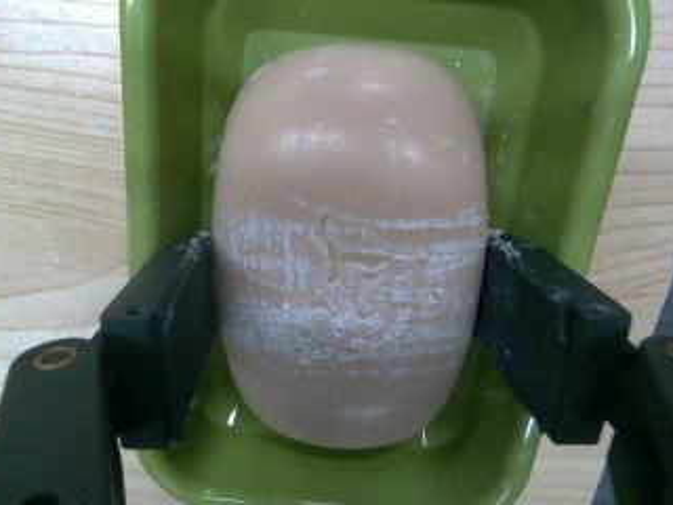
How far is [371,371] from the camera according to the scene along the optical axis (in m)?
0.081

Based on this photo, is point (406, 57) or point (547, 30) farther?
point (547, 30)

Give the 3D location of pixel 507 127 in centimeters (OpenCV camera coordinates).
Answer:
(3.4, -2.5, 9.3)

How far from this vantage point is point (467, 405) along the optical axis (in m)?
0.112

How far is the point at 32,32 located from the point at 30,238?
5.5cm

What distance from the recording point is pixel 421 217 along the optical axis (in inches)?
2.91

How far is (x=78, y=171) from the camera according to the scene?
0.122 meters

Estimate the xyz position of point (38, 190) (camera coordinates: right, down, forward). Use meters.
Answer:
(-0.083, -0.017, 0.124)

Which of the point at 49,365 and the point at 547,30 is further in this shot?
the point at 547,30

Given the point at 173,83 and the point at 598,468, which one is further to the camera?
the point at 598,468

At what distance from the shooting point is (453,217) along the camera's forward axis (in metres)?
0.075

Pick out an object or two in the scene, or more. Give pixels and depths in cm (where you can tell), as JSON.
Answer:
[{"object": "rounded beige soap bar", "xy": [350, 230], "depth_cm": 7.4}, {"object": "green plastic dish", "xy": [162, 116]}]

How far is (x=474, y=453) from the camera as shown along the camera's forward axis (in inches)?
4.86

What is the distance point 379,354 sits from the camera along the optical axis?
0.080 m

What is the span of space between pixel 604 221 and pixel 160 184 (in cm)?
11.5

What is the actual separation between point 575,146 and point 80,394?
0.320 ft

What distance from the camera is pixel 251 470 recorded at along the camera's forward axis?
4.10 inches

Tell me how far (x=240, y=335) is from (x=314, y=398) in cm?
1.8
